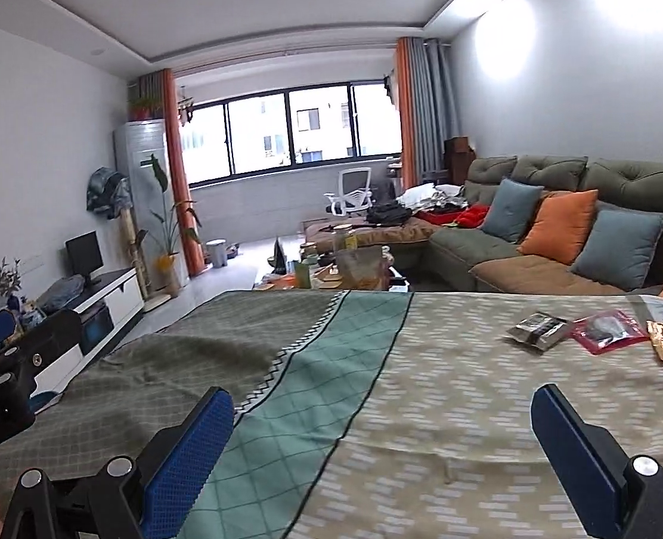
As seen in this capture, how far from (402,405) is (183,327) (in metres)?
0.298

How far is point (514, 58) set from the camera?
223.4 cm

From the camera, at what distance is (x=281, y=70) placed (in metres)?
4.289

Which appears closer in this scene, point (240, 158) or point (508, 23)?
point (508, 23)

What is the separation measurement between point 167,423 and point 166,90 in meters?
3.854

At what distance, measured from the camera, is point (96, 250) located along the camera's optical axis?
8.136ft

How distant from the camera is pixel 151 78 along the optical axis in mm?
3119

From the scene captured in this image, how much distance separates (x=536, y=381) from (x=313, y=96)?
5012 mm

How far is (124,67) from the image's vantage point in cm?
274.2

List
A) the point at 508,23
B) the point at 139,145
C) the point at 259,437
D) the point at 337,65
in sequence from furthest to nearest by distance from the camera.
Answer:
the point at 337,65
the point at 139,145
the point at 508,23
the point at 259,437

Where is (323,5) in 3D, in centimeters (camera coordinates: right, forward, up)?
(-14.7, 248.1, 220.0)

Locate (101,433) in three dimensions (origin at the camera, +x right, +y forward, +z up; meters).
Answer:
(-0.197, 0.238, -0.131)

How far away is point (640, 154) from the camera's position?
1281 millimetres

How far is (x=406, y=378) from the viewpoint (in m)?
0.284

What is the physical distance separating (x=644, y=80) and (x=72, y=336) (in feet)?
6.988

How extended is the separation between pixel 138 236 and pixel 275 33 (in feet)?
7.279

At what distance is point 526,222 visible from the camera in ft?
6.014

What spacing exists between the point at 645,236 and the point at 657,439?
1.306m

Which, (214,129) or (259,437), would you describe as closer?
(259,437)

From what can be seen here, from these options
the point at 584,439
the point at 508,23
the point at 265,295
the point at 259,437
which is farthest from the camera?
the point at 508,23

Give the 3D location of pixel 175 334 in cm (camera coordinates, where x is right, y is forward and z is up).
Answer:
(-18.2, 39.3, -7.3)

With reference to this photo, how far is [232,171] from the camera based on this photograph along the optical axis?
15.607ft

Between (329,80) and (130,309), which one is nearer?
(130,309)
